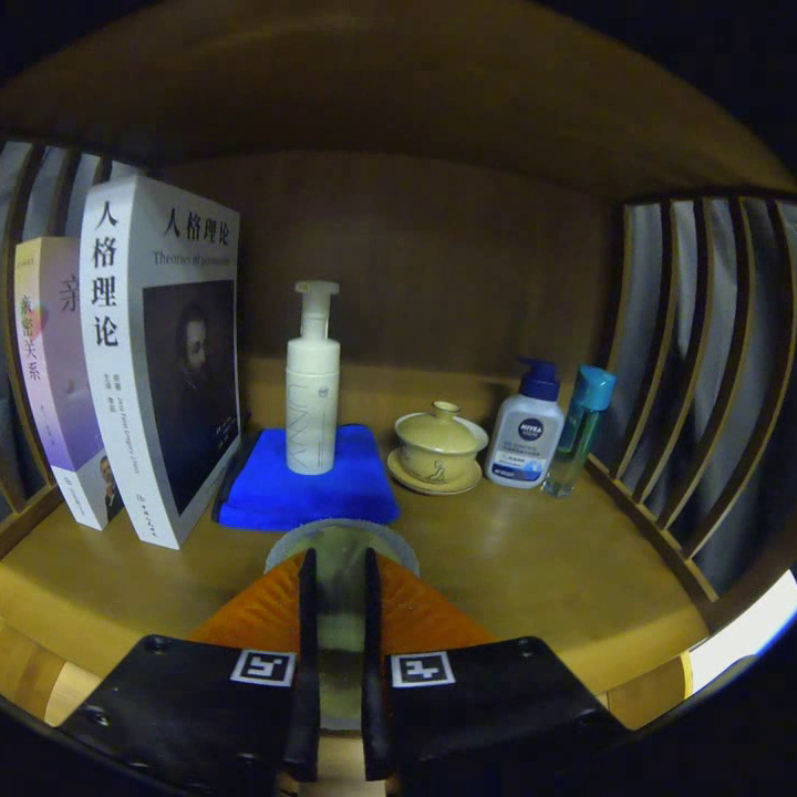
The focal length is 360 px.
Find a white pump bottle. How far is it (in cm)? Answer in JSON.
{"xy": [314, 352], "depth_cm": 26.2}
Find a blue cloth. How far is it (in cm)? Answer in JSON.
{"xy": [276, 499], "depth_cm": 25.2}
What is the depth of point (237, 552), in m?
0.223
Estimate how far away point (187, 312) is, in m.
0.211
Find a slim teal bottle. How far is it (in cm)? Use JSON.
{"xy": [594, 383], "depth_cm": 25.2}
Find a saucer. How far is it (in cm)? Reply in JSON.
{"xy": [403, 477], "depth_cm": 29.9}
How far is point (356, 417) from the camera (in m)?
0.390
